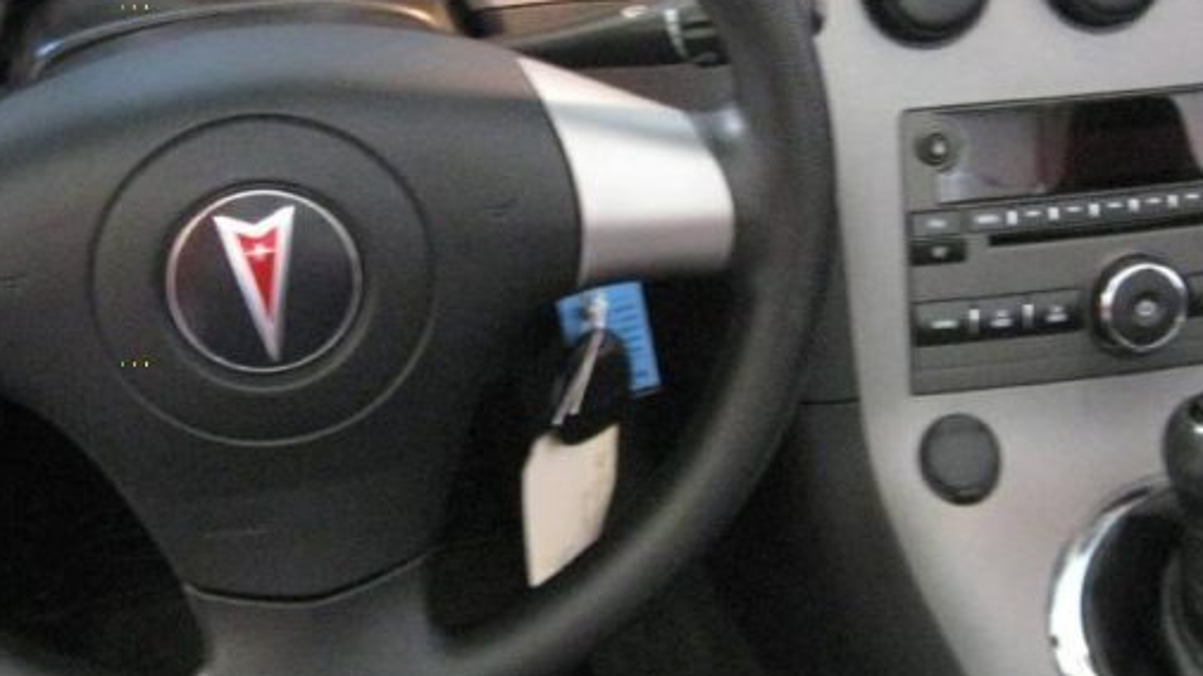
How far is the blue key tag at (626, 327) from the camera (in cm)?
93.9
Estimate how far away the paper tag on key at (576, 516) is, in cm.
83.4
